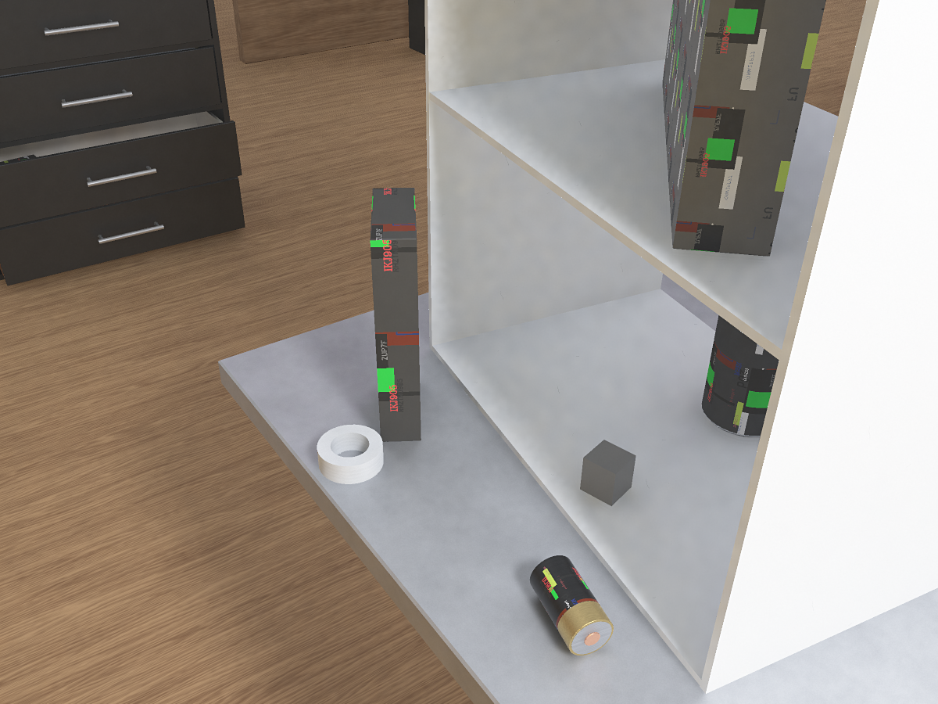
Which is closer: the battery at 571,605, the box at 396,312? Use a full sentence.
Out of the battery at 571,605 and the box at 396,312, closest to the camera is the battery.
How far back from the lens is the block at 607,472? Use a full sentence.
In this image, the depth of the block at 607,472 is roughly 704 mm.
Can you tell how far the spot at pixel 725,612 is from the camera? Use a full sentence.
From the lens, the spot at pixel 725,612 is about 541 mm away.
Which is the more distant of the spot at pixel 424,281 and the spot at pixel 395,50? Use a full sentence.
Between the spot at pixel 424,281 and the spot at pixel 395,50, the greater distance from the camera belongs to the spot at pixel 395,50.
